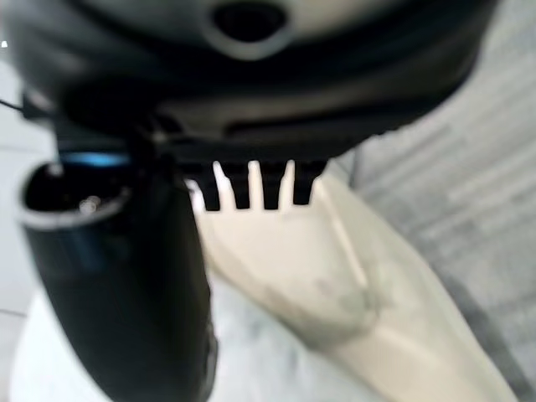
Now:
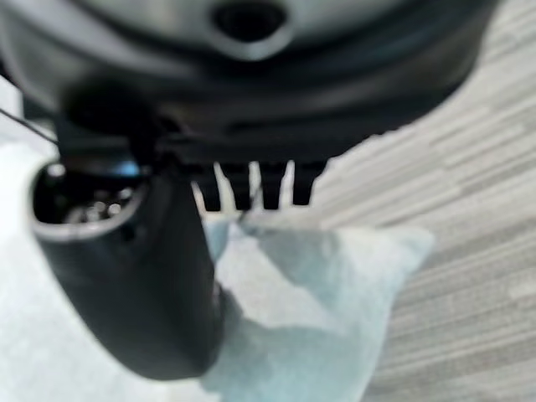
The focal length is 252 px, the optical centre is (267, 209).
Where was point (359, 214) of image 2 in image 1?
[501, 173]
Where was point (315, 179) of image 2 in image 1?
on the gripper
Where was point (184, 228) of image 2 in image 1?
on the gripper
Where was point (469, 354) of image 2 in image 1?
out of view
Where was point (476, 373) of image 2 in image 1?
out of view
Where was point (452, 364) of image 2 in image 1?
out of view
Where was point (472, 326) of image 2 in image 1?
out of view
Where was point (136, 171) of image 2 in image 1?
moved
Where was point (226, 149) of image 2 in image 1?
on the gripper
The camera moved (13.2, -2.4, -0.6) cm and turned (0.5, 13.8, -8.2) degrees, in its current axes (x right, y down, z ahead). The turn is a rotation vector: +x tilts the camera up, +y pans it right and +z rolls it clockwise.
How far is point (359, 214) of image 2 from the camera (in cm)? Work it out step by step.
Match in image 1: (501, 173)
Lens distortion: small
With the camera's turn undone = (501, 173) rotated by (-0.5, -13.8, 8.2) degrees = (409, 205)
Shift in x = 409 - 359 = 50 px
Pixels from centre = 409 - 267 = 142 px
Depth = (focal length · move right - pixels from centre · move ahead) / shift = (252 · 13.2 - 142 · (-0.6)) / 50 = (3326.4 - (-85.2)) / 50 = 3411.6 / 50 = 68.2 cm
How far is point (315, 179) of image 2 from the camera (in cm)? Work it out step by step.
Match in image 1: it moves with the camera, so can't triangulate
Estimated depth ≈ 11.0 cm
